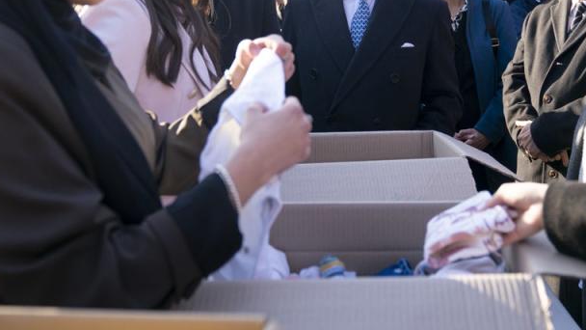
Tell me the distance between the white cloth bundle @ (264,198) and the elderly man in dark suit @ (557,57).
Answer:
Around 1.75 metres.
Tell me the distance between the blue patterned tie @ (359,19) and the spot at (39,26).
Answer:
Around 1.96 metres.
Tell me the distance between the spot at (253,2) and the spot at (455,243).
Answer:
Around 2.01 metres.
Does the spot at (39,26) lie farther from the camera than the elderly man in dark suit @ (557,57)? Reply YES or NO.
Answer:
NO.
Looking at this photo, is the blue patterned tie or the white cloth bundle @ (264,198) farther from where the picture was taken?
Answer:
the blue patterned tie
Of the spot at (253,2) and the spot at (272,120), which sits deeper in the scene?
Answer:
Farther: the spot at (253,2)
